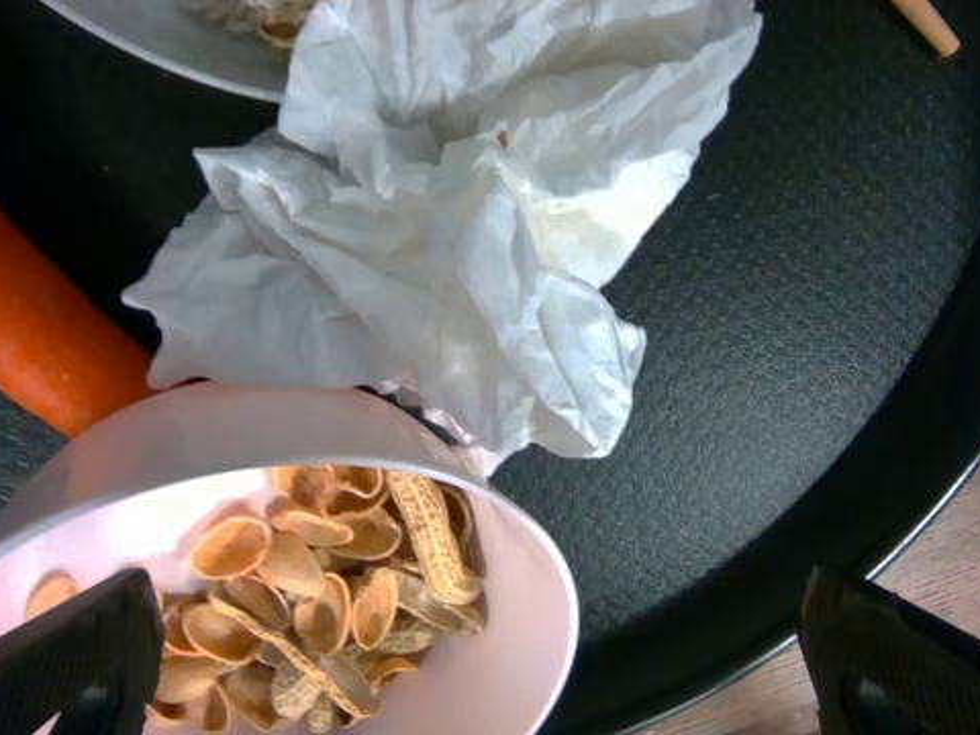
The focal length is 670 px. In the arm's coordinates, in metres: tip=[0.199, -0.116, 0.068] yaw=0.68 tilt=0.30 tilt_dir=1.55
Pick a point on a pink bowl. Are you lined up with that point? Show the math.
Pink bowl: at (141, 472)
Spot straight below the gripper: (436, 472)
Offset right in the picture ≈ -0.048 m
Offset up in the picture ≈ 0.017 m
Picture right, in the arm's axes = (cos(yaw), sin(yaw)) = (cos(0.68), sin(0.68)) = (0.778, 0.629)
Picture up, in the arm's axes = (-sin(yaw), cos(yaw)) = (-0.629, 0.778)
Move = offset right × picture right + offset up × picture up = -0.048 × (0.778, 0.629) + 0.017 × (-0.629, 0.778) = (-0.048, -0.017) m
Target = tip + move = (0.199, -0.116) + (-0.048, -0.017) = (0.151, -0.133) m
Distance to move = √((-0.048)² + (-0.017)²) = 0.051 m
Lined up (within 0.02 m)? 0.051 ≥ 0.02, so no
